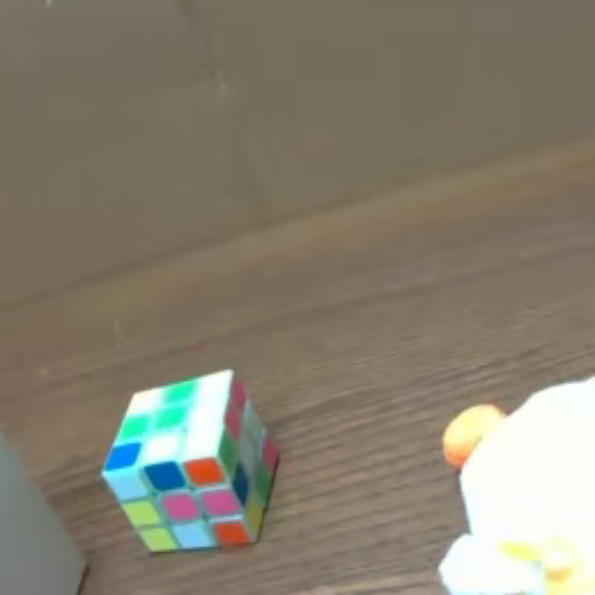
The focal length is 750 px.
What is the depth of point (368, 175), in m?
0.619
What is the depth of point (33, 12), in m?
0.579
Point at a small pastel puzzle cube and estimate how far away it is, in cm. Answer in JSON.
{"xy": [194, 453], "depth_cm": 32.1}
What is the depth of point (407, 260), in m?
0.520
